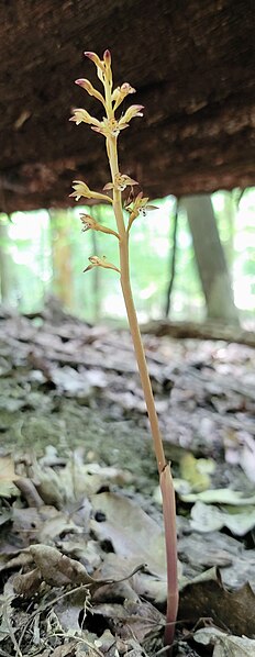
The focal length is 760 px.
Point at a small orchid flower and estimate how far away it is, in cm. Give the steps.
Position in the image: (87, 192)
Edge pixels: (73, 187), (111, 200)
Apparent size = sqrt((111 - 73)^2 + (200 - 187)^2) = 40 px
True size: about 1.3 cm
Depth = focal length * true size / apparent size = 760 * 1.3 / 40 = 24.7 cm
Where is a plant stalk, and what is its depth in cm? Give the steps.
Position in the image: (151, 405)
Edge pixels: (111, 137), (173, 638)
Apparent size = sqrt((173 - 111)^2 + (638 - 137)^2) = 505 px
True size: about 16.4 cm
Depth = focal length * true size / apparent size = 760 * 16.4 / 505 = 24.7 cm
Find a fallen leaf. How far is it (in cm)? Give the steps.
Position in the image: (130, 531)
Edge pixels: (92, 496), (165, 566)
Apparent size = sqrt((165 - 92)^2 + (566 - 496)^2) = 101 px
True size: about 4.4 cm
Depth = focal length * true size / apparent size = 760 * 4.4 / 101 = 33.1 cm
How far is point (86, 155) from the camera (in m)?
0.44
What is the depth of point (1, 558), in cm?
29.3
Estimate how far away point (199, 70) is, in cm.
35.5
